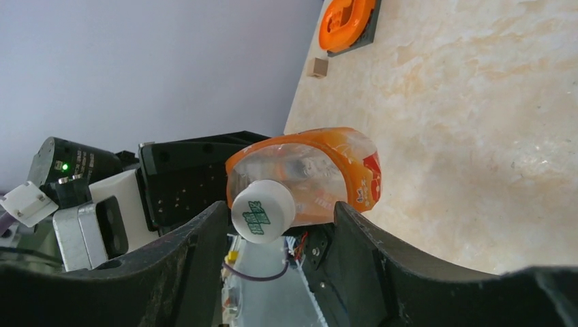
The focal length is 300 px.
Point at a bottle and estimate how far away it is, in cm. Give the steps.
Location: (304, 170)
Edge pixels: (288, 135), (316, 224)
Apparent size = sqrt((316 - 288)^2 + (224 - 135)^2) = 93 px
Actual size: about 5.9 cm
Depth = focal length * actual size / apparent size = 300 * 5.9 / 93 = 19.0 cm
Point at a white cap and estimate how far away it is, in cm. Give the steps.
Location: (264, 204)
Edge pixels: (240, 234), (286, 188)
Apparent size = sqrt((286 - 240)^2 + (234 - 188)^2) = 65 px
Actual size: about 3.3 cm
Depth = focal length * actual size / apparent size = 300 * 3.3 / 65 = 15.2 cm
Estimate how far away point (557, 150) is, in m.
0.221
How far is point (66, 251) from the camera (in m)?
0.165
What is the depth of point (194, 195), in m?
0.232
